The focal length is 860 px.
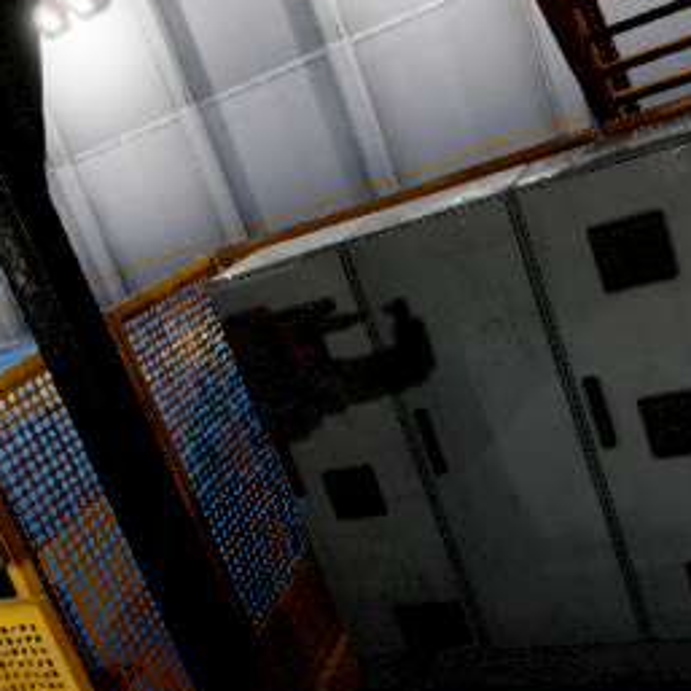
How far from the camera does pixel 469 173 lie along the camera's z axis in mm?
3917

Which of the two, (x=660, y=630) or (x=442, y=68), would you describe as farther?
(x=442, y=68)

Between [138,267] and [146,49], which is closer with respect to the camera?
[146,49]

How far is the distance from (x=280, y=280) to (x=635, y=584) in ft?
6.35

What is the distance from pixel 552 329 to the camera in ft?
11.0

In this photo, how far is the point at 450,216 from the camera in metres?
3.30

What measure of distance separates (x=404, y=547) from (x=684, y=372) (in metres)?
1.44

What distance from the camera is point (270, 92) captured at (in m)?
19.1

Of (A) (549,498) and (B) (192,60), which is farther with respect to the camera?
(B) (192,60)

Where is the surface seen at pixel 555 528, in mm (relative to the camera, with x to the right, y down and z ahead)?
(859, 753, 3632)

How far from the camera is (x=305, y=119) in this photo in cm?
1910

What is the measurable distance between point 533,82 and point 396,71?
282 cm

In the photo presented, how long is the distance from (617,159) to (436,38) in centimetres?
1561

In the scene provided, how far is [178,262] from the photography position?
21.5 m

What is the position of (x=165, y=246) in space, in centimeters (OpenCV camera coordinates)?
(-461, -255, 2151)

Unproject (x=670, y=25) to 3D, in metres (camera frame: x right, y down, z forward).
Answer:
(5.92, -5.90, 16.20)

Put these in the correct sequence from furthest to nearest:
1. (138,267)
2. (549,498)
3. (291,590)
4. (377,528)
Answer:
(138,267) > (291,590) > (377,528) > (549,498)

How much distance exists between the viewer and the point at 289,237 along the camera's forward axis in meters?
4.32

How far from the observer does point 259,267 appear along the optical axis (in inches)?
145

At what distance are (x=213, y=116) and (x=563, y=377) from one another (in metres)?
17.7

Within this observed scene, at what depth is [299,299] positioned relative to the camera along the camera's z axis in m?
3.64

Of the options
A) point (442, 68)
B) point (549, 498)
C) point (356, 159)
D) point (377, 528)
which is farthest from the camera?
point (356, 159)

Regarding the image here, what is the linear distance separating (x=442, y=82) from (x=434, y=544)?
608 inches
